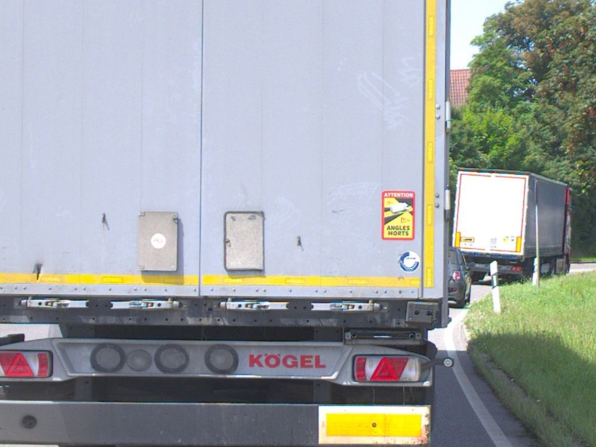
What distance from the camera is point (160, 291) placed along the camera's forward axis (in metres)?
10.1

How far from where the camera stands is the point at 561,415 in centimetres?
1468

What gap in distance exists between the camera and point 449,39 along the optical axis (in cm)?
1000

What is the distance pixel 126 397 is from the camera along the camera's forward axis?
10.8 meters

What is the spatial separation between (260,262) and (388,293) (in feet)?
2.42

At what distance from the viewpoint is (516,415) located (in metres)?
16.7

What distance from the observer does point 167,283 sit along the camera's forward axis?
10.0 metres

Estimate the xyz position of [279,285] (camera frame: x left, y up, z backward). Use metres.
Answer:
(0.10, -0.31, -10.03)

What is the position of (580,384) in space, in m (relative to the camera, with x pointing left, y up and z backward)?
(-2.43, -1.37, -16.92)

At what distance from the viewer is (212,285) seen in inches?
397

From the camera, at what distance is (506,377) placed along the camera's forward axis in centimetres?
1911

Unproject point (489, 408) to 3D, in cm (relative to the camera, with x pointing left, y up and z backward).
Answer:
(-169, -162, -1737)

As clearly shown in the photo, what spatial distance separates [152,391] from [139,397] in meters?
0.18

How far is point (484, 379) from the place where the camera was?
21.2 metres

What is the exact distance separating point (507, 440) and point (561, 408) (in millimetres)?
750
